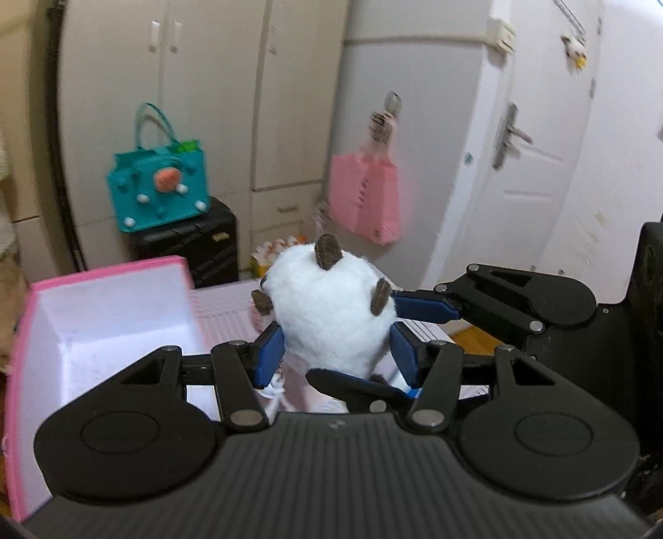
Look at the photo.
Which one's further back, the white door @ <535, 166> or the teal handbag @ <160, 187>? The white door.
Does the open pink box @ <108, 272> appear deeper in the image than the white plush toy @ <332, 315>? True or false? True.
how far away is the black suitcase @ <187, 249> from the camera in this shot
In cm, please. 88.1 centimetres.
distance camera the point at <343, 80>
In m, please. 1.165 metres.
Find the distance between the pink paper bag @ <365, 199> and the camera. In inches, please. 42.0 inches.
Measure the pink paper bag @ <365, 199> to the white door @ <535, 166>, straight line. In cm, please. 70.4 centimetres.
